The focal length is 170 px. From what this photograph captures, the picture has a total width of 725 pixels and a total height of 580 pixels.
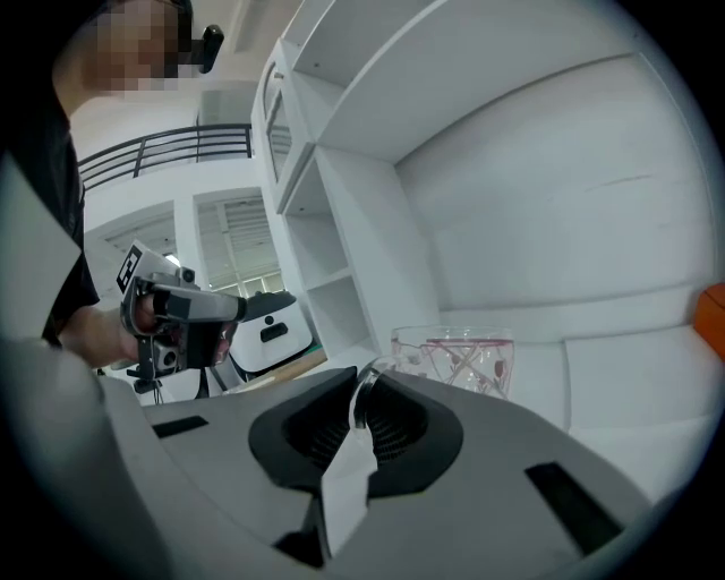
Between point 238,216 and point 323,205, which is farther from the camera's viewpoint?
point 238,216

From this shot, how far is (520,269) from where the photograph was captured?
272mm

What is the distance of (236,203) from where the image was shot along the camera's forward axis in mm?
1805

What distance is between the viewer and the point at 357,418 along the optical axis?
94mm

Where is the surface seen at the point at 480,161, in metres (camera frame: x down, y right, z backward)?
(-0.261, 0.243, -0.265)

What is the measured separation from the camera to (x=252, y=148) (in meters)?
1.660

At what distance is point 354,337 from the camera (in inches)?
22.58

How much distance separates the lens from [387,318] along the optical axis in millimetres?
319

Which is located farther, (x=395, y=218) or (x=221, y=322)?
(x=395, y=218)

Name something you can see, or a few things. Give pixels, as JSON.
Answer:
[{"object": "cup", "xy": [458, 358]}]

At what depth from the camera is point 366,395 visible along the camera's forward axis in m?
0.097

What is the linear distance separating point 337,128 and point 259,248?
413.7cm

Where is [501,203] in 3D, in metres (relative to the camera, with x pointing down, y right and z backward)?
(-0.168, 0.275, -0.266)

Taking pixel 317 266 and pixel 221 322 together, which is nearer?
pixel 221 322

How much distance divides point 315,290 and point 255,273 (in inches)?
197.58

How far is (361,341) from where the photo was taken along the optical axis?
577mm

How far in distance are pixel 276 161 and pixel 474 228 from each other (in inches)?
22.64

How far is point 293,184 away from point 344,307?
0.392m
